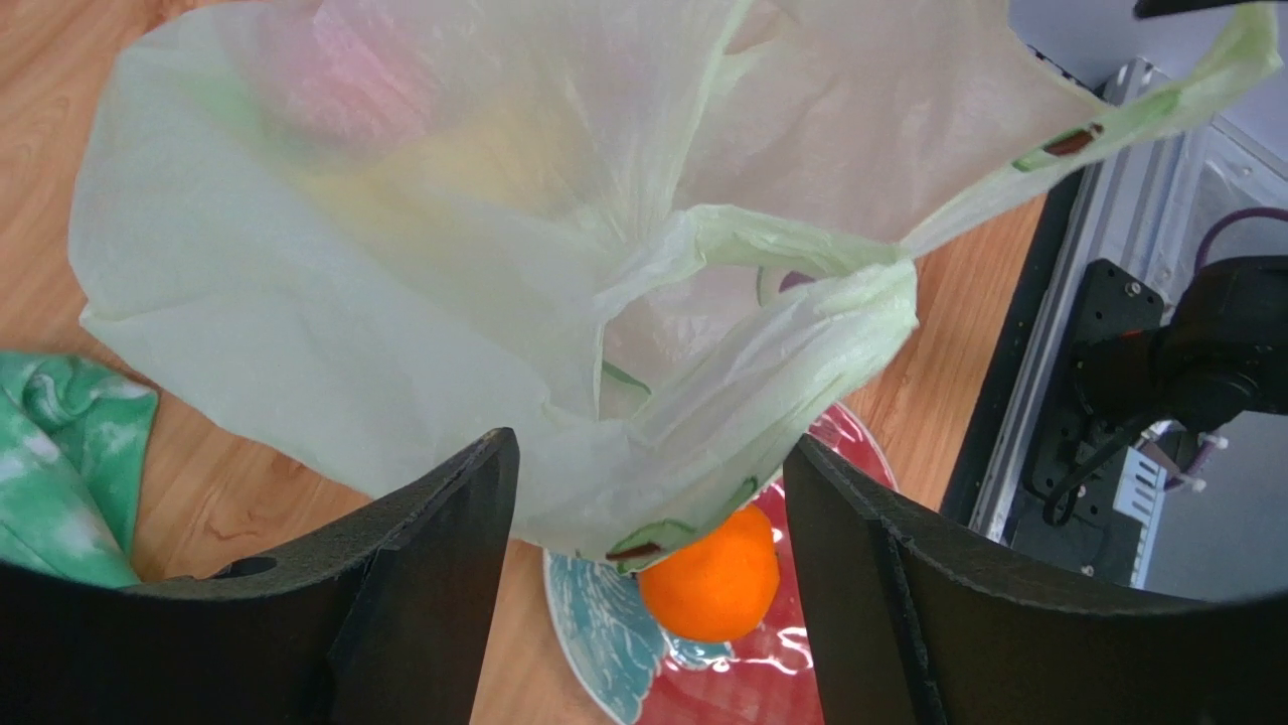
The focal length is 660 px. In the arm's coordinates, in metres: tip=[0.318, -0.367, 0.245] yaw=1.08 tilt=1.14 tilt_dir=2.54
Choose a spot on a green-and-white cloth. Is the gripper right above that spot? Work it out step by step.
Green-and-white cloth: pixel (77, 411)
Going straight down, the gripper lands at: (643, 455)
Gap right in the picture ≈ -0.226 m
Gap up in the picture ≈ 0.033 m
Picture right, in the arm's axes = (cos(yaw), sin(yaw)) = (cos(1.08), sin(1.08)) = (0.471, 0.882)
Picture up, in the arm's axes = (-sin(yaw), cos(yaw)) = (-0.882, 0.471)
Move = gap right × picture right + gap up × picture up = -0.226 × (0.471, 0.882) + 0.033 × (-0.882, 0.471) = (-0.136, -0.184) m
Goal = tip + move = (0.318, -0.367) + (-0.136, -0.184) = (0.182, -0.551) m
Length of the move = √((-0.136)² + (-0.184)²) = 0.229 m
Lined up (within 0.02 m)? 0.229 ≥ 0.02, so no
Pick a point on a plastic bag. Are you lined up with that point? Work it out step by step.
Plastic bag: pixel (449, 214)
Going straight down, the gripper lands at: (643, 455)
Gap right in the picture ≈ -0.063 m
Gap up in the picture ≈ 0.124 m
Picture right, in the arm's axes = (cos(yaw), sin(yaw)) = (cos(1.08), sin(1.08)) = (0.471, 0.882)
Picture up, in the arm's axes = (-sin(yaw), cos(yaw)) = (-0.882, 0.471)
Move = gap right × picture right + gap up × picture up = -0.063 × (0.471, 0.882) + 0.124 × (-0.882, 0.471) = (-0.139, 0.003) m
Goal = tip + move = (0.318, -0.367) + (-0.139, 0.003) = (0.179, -0.364) m
Length of the move = √((-0.139)² + 0.003²) = 0.139 m
Lined up (within 0.02 m)? 0.139 ≥ 0.02, so no
